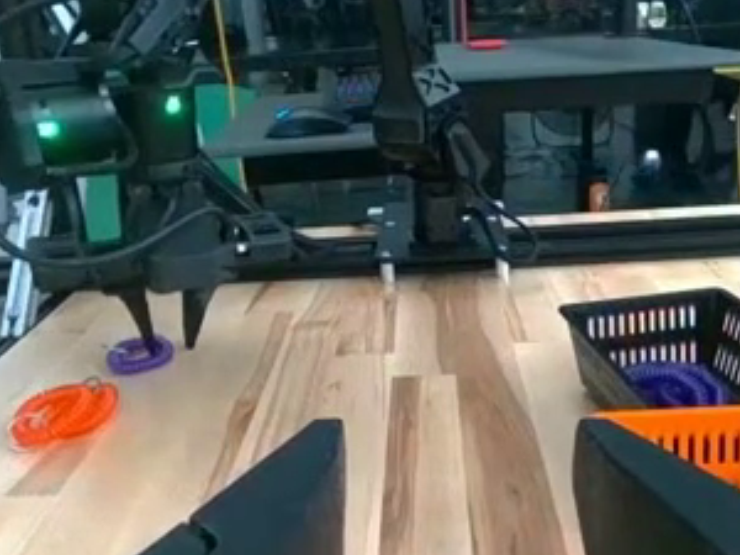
> Is the distance from the camera to the point at x=356, y=99 smaller than the distance from the camera to the point at x=659, y=314? Answer in JSON.
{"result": false}
> Is it the point at x=242, y=18 or the point at x=430, y=334 that's farther from the camera? Answer in JSON.
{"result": "point at x=242, y=18"}
> How much distance separates the camera from the point at x=694, y=314 (centimetres)? Answer in JSON.
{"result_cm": 51.1}
> What's the distance to the point at x=667, y=376 from the camera position (centimetres)? Answer in JSON.
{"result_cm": 45.9}
> the point at x=87, y=514 further than 83 centimetres from cam
Answer in JSON.
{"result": false}
> How far off is the point at x=659, y=314 from the point at x=87, y=514 (centimetres)? Answer in JSON.
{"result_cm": 36.3}
